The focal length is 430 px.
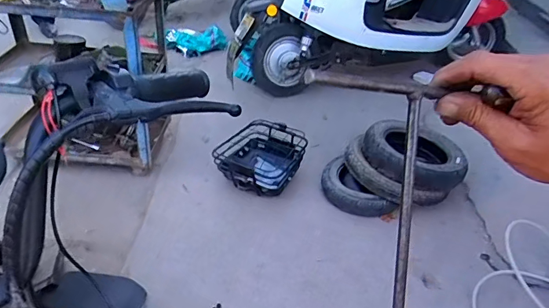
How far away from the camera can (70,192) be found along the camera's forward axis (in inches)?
58.85

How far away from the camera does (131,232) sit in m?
1.479

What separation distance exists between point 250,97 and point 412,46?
0.874 m

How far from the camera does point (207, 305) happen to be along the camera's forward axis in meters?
1.242

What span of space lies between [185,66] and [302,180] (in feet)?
3.330

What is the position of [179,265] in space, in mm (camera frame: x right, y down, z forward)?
(-302, 356, 1358)

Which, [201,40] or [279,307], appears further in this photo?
[201,40]

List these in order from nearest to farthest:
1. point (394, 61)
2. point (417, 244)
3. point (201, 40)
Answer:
1. point (417, 244)
2. point (394, 61)
3. point (201, 40)

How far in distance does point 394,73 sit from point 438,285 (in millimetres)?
1216

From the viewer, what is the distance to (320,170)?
1.771 metres

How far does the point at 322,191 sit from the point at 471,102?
1.335 meters

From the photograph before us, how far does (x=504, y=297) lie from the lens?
4.256 feet

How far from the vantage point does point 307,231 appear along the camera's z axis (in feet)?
4.960

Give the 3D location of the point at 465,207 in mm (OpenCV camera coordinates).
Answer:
(676, 191, 1539)

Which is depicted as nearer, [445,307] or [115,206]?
[445,307]

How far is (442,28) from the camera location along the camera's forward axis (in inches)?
86.15

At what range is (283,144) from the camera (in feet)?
5.609

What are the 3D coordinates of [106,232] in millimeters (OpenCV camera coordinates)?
(-569, 265, 1438)

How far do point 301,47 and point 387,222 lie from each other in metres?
0.938

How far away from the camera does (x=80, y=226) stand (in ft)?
4.644

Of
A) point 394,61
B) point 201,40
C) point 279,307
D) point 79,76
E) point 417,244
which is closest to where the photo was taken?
point 79,76

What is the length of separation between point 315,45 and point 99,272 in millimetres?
1354
